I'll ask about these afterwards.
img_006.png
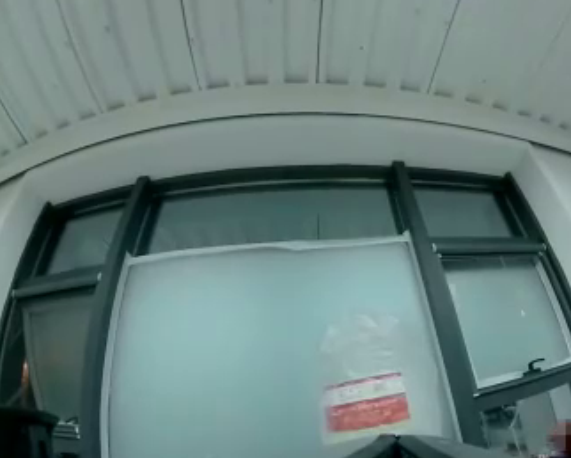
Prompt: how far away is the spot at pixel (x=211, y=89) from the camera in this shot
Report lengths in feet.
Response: I'd say 5.7 feet.

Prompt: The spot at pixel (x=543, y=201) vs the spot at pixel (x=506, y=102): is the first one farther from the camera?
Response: no

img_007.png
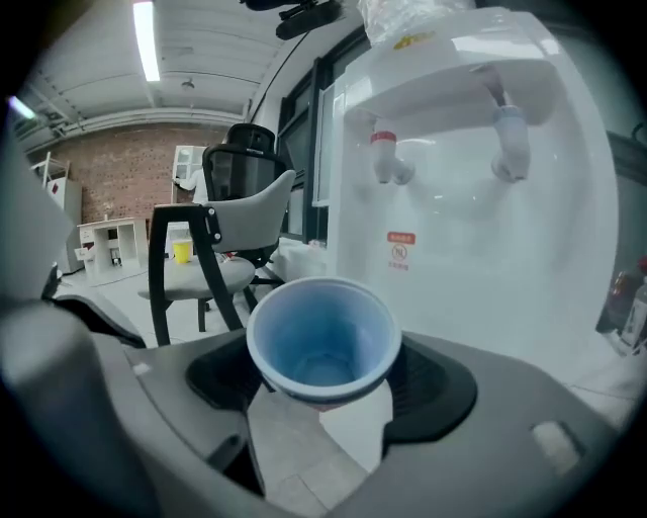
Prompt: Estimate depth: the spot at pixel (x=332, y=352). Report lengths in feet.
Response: 0.3 feet.

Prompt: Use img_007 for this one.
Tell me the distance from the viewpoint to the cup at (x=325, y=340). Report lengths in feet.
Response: The camera is 0.3 feet from the cup at (x=325, y=340).

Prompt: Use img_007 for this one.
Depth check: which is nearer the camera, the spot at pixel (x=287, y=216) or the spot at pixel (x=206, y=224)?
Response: The spot at pixel (x=206, y=224), it seems.

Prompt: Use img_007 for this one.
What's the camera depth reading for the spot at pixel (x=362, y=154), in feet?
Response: Depth: 0.6 feet.

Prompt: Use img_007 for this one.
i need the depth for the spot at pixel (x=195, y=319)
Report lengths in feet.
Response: 2.5 feet from the camera.

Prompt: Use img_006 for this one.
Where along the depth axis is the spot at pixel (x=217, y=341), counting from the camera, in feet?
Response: Its depth is about 3.9 feet.

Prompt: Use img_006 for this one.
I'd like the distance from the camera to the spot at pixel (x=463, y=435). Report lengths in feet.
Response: It's roughly 2.2 feet from the lens.

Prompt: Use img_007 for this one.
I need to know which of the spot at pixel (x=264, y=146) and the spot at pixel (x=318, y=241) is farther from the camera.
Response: The spot at pixel (x=318, y=241), I'd say.

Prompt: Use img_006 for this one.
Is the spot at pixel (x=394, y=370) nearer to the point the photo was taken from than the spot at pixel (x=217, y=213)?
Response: yes

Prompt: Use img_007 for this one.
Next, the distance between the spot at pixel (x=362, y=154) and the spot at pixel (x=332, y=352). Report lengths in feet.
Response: ~0.7 feet

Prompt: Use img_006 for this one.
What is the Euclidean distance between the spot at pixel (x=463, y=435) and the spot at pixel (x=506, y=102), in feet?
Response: ~7.2 feet

